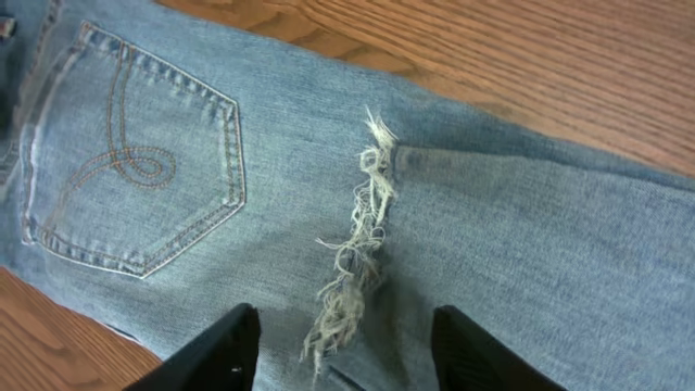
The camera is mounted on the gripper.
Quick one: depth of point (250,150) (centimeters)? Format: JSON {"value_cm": 20.0}
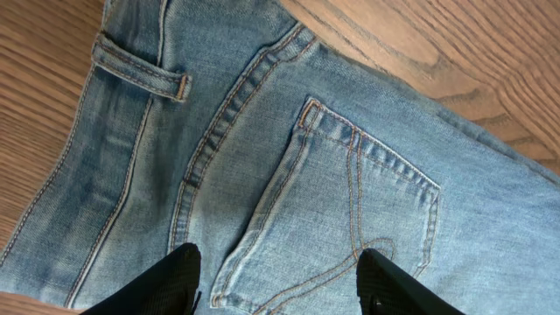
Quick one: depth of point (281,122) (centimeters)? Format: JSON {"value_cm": 13.4}
